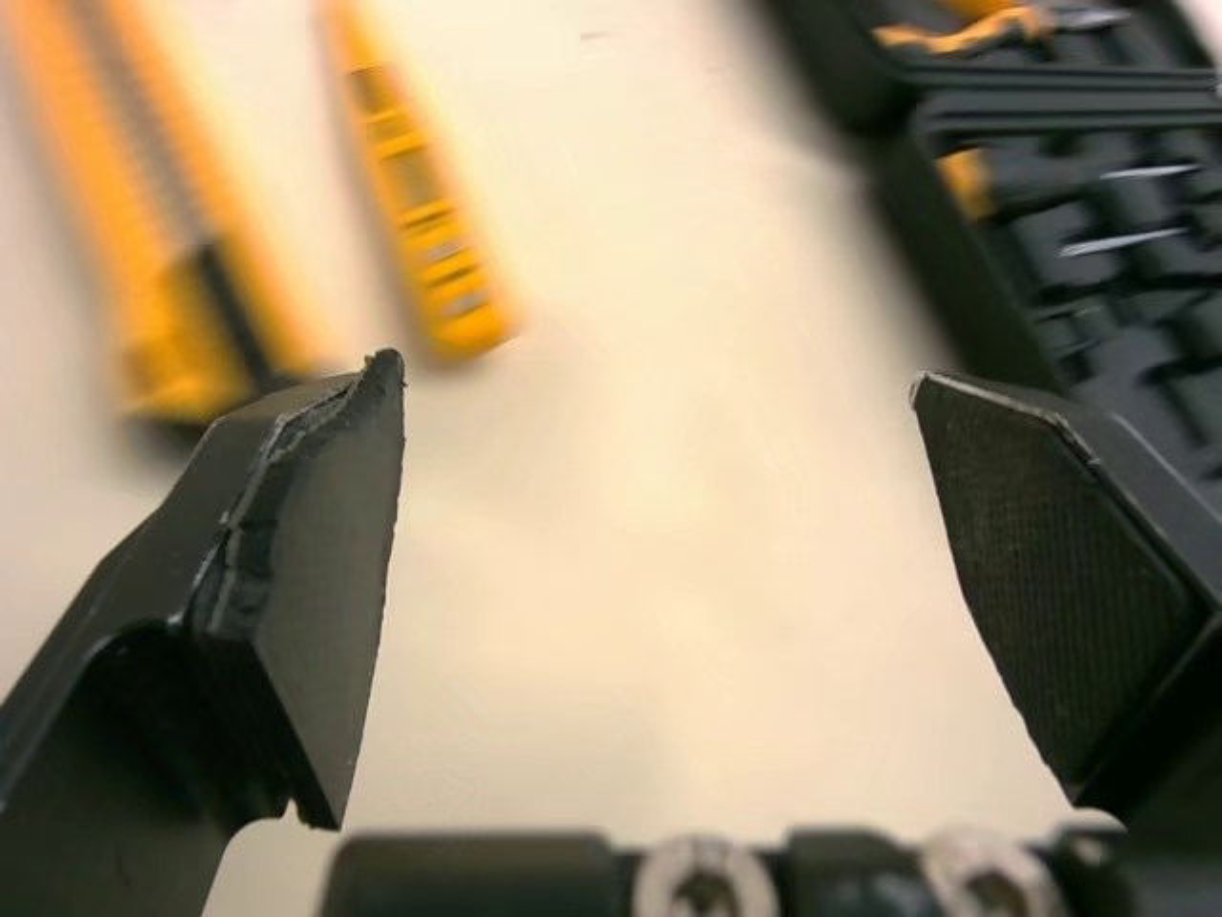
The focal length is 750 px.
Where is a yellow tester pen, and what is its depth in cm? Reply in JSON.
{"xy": [447, 281], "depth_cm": 15.0}
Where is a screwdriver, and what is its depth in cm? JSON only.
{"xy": [995, 180], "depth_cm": 21.9}
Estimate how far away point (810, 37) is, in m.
0.235
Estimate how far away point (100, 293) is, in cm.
13.3
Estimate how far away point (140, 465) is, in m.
0.122
